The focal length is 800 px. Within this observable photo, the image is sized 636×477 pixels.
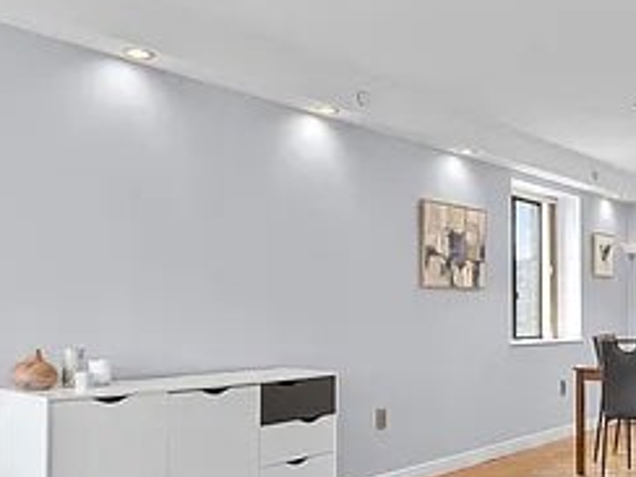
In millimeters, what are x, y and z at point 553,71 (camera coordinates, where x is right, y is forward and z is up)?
(1238, 4159, 871)

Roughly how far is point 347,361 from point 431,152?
1.52 m

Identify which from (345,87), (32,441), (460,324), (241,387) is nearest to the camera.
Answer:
(32,441)

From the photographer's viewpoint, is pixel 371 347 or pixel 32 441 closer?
pixel 32 441

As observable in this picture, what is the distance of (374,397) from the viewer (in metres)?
4.66

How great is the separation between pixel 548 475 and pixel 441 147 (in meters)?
2.22

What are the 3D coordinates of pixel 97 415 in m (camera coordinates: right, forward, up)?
(-0.79, 3.08, -0.66)

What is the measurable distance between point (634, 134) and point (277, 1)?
10.3 feet

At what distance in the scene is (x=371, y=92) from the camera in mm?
4497

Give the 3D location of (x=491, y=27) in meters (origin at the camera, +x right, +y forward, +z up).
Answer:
(0.78, 3.59, 0.93)

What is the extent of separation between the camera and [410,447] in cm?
487

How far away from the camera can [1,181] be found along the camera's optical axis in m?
3.30

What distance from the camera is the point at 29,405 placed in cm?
302

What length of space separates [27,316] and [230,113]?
138 cm

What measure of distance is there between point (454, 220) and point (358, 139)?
100 centimetres

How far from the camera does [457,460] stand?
17.0ft

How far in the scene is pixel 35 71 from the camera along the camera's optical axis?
3.43 m

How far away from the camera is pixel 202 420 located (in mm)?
3373

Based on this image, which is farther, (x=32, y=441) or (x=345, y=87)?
(x=345, y=87)

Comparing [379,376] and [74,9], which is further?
[379,376]

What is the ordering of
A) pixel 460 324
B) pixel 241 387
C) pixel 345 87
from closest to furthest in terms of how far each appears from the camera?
pixel 241 387, pixel 345 87, pixel 460 324

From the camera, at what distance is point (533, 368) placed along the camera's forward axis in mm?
6024

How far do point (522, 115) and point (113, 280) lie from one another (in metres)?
2.83
